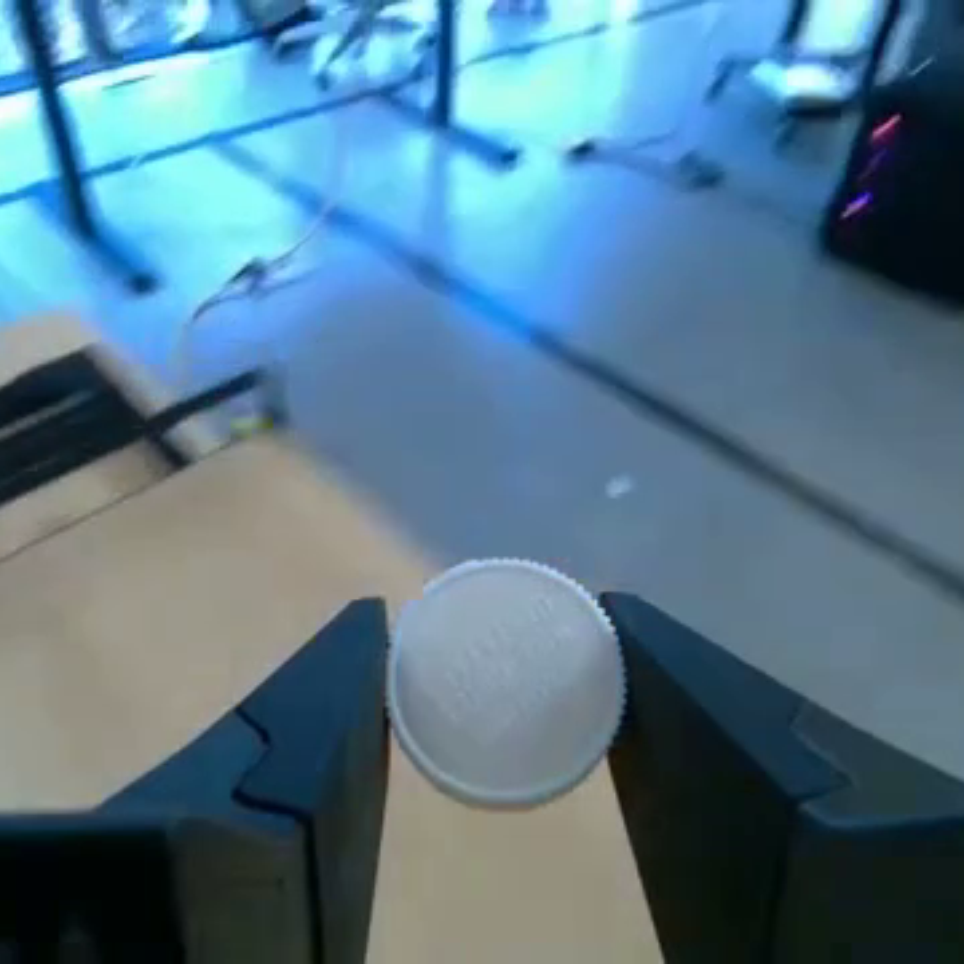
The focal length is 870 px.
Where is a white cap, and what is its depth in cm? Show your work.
Pixel: (504, 654)
Edges: (506, 560), (506, 804)
Apparent size = 804 - 560 = 244 px
Actual size ≈ 2.6 cm
Distance from the camera = focal length · actual size / apparent size = 870 · 2.6 / 244 = 9.3 cm
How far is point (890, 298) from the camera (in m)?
2.443
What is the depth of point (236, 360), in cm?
215.7
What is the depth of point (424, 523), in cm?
177.3
